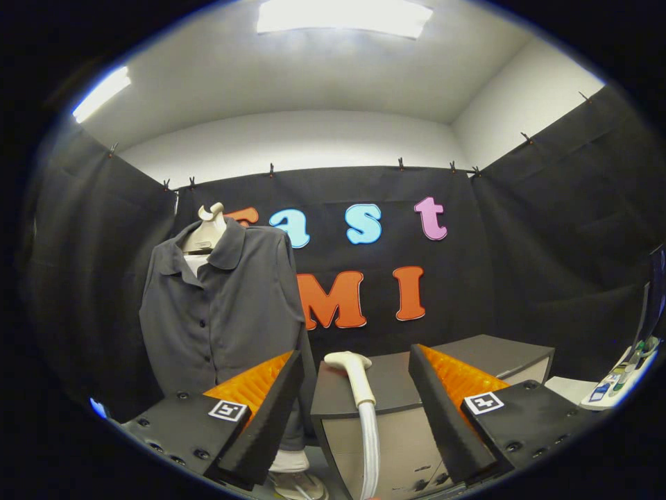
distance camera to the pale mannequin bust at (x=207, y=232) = 526 millimetres
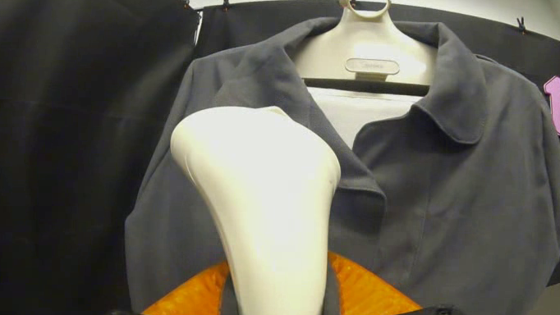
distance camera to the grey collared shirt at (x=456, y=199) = 176 millimetres
